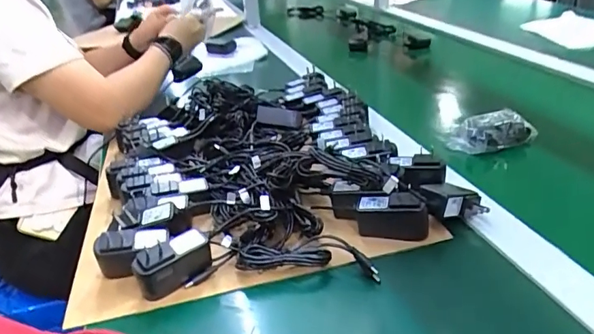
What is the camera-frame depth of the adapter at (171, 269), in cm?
45.2
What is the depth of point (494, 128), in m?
0.66
